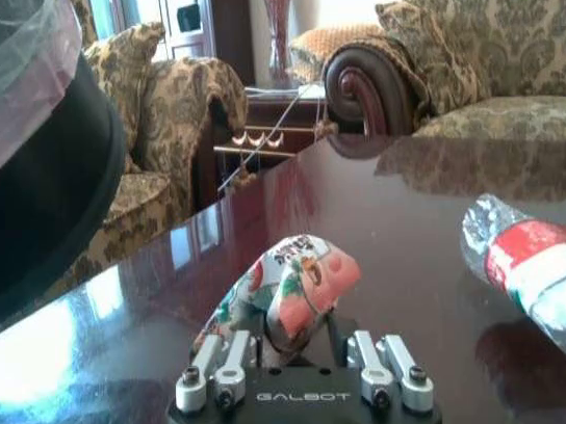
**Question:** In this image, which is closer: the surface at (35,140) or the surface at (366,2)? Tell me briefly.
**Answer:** The closer one is the surface at (35,140).

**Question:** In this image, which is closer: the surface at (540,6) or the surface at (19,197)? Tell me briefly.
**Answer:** The closer one is the surface at (19,197).

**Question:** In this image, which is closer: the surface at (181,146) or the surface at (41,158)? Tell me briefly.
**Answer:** The closer one is the surface at (41,158).

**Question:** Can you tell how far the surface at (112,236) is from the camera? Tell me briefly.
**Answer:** Approximately 79.2 cm.

